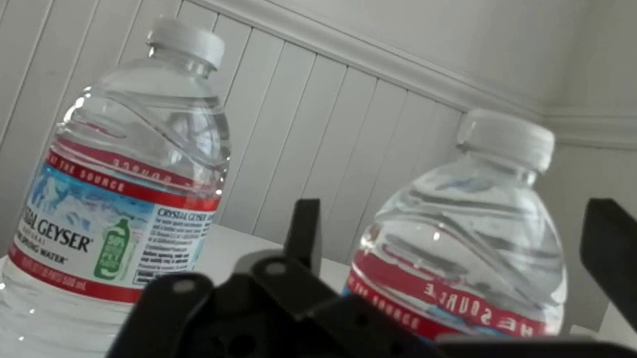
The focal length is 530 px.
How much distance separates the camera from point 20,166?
1.222 m

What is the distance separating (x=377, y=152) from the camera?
1.300m

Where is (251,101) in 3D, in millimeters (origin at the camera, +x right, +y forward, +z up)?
(-155, 1238, 181)

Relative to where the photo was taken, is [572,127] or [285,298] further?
[572,127]

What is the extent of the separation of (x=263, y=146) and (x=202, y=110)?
104.5 cm

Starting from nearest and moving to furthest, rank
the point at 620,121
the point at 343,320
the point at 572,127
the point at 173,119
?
the point at 343,320 → the point at 173,119 → the point at 620,121 → the point at 572,127

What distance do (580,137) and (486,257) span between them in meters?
1.180

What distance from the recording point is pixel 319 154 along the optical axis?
1.272 metres

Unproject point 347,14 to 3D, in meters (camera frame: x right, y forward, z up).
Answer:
(0.071, 1.264, 0.400)

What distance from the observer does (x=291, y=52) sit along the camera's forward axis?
1.250m

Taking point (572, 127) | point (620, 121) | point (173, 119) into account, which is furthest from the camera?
point (572, 127)

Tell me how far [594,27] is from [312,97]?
73.4 centimetres

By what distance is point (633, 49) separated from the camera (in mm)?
1116

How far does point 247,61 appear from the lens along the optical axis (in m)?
1.233

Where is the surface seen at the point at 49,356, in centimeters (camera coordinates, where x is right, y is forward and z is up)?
(-8.9, 18.6, -5.9)

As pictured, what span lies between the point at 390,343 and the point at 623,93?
1232mm

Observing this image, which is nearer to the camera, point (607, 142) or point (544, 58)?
point (607, 142)

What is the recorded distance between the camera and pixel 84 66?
1.200m

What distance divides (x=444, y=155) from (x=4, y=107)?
40.09 inches

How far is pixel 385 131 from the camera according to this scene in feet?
4.258

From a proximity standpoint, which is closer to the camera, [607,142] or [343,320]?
[343,320]

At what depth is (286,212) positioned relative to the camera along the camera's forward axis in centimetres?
124.9

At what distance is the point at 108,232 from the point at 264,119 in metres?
1.075
